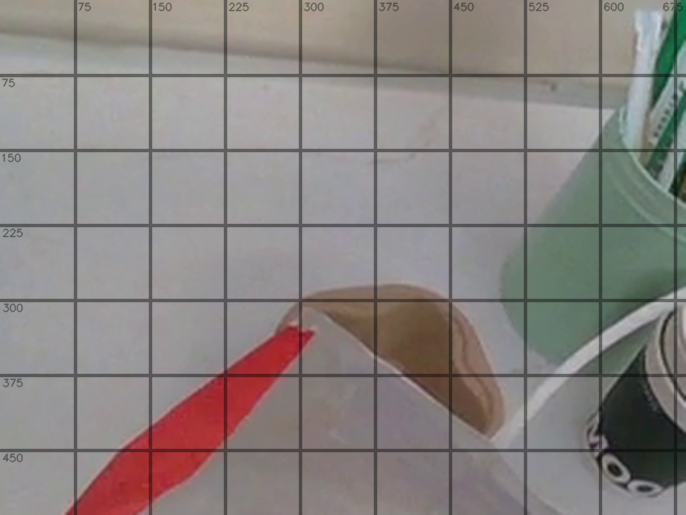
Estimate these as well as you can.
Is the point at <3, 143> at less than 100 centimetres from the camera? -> Yes
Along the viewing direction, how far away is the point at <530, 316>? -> Roughly 60.9 centimetres
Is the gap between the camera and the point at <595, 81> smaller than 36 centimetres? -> No
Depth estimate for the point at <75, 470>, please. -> Roughly 49.0 centimetres
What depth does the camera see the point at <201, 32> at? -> Roughly 69.8 centimetres
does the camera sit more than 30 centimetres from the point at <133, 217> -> Yes
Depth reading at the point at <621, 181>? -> Roughly 51.4 centimetres
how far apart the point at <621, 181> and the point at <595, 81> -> Roughly 32.5 centimetres
